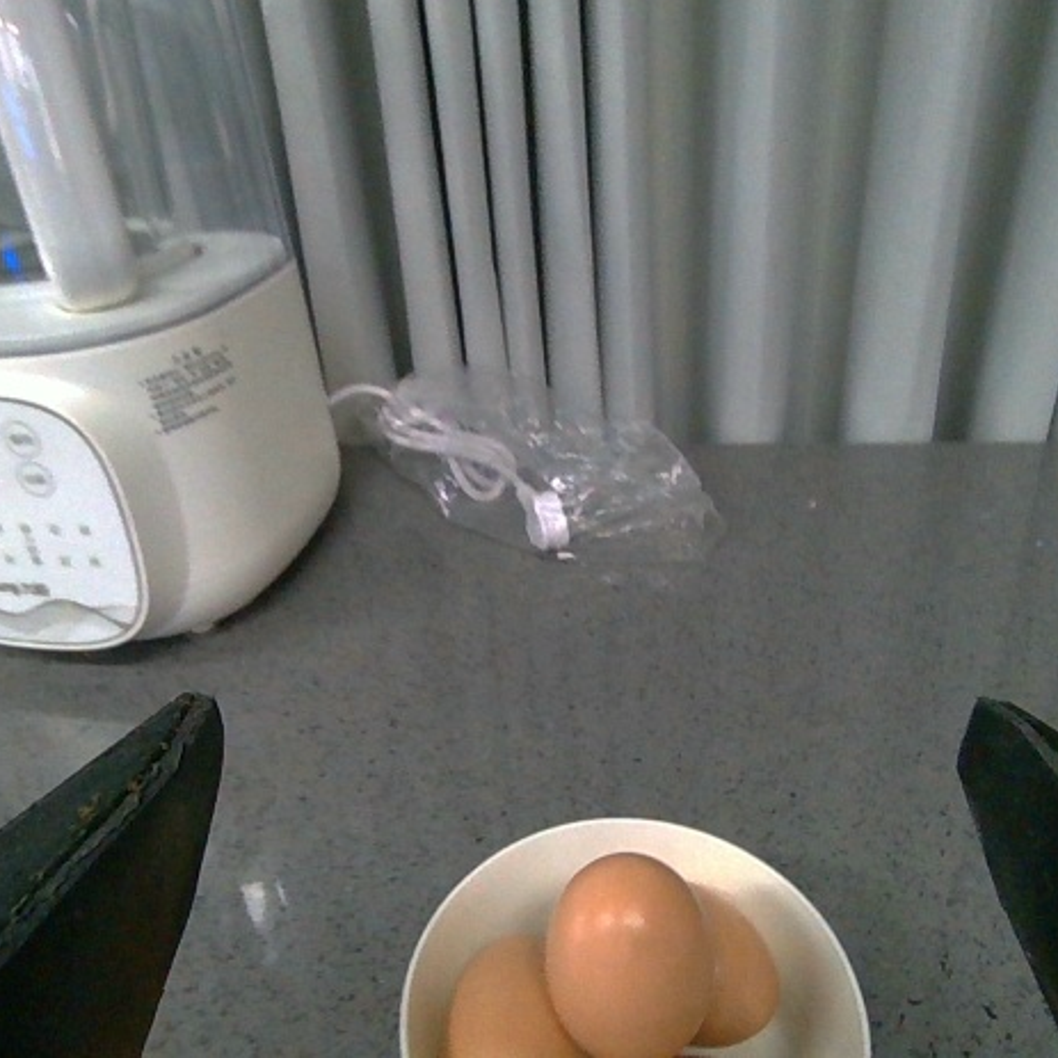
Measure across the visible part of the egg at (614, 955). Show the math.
Actual size ≈ 4.0 cm
Opposite edges: (547, 955), (711, 955)
Size in pixels = 711 - 547 = 164 px
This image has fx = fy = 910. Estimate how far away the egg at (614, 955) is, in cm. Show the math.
Depth = focal length * actual size / size in pixels = 910 * 4.0 / 164 = 22.2 cm
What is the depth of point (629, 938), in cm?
21.1
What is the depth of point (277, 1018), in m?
0.283
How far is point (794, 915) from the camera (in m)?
0.252
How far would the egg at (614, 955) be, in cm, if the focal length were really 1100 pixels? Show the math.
Depth = focal length * actual size / size in pixels = 1100 * 4.0 / 164 = 26.8 cm
